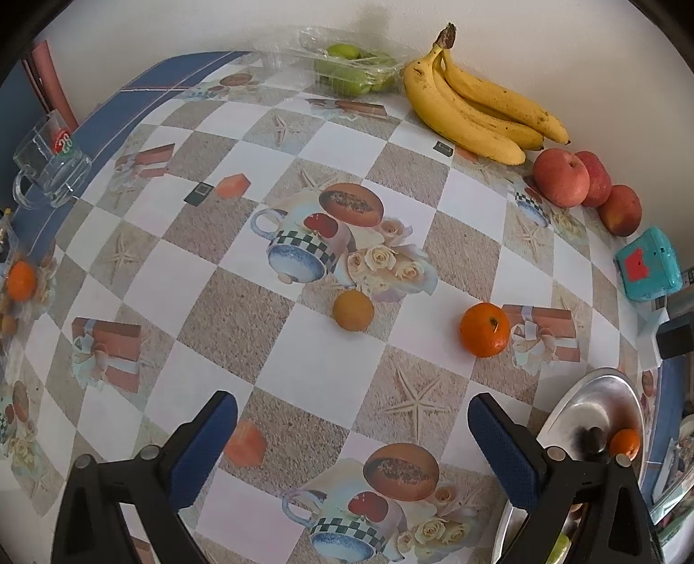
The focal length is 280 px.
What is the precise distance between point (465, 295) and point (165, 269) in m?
0.233

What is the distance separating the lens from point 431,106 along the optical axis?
0.825 feet

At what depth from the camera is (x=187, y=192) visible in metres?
0.214

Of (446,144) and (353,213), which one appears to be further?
(446,144)

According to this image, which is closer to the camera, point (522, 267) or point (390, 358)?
point (390, 358)

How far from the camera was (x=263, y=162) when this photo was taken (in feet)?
0.759

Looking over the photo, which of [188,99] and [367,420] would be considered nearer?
[367,420]

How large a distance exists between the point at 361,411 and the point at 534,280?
7.43 inches

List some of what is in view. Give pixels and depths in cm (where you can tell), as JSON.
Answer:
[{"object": "orange", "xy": [485, 330], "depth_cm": 16.0}, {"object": "small brown fruit", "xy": [353, 310], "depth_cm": 16.7}, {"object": "steel bowl", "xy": [586, 410]}, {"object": "glass mug", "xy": [51, 167]}]

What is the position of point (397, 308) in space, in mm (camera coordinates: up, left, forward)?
(-18, -35, 190)

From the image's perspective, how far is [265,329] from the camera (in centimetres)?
17.5

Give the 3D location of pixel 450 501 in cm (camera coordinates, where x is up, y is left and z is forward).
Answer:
(-14.9, -7.2, 13.8)

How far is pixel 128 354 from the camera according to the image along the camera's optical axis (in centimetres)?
15.6

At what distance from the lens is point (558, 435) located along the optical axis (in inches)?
6.20

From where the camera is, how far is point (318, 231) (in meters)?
0.207

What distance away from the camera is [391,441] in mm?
154

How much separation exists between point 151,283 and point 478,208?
0.941 ft

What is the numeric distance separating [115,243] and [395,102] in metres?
0.347
